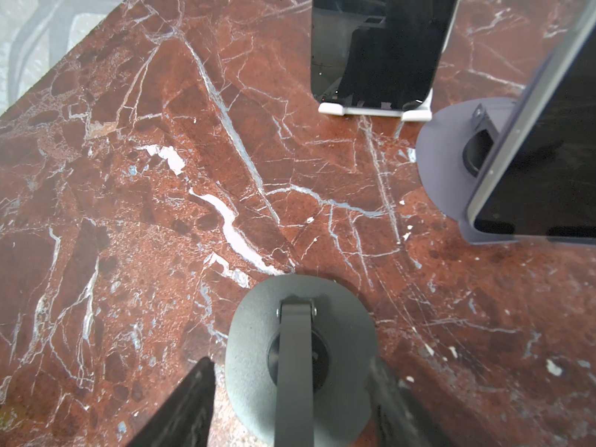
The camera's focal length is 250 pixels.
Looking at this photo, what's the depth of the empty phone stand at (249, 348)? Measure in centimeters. 13.6cm
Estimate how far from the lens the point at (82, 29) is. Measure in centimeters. 33.9cm
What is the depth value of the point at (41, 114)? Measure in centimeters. 25.4cm
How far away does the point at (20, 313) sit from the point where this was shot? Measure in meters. 0.184m
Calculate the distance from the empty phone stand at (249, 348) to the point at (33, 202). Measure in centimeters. 24.2cm
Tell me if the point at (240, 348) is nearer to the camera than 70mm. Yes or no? no
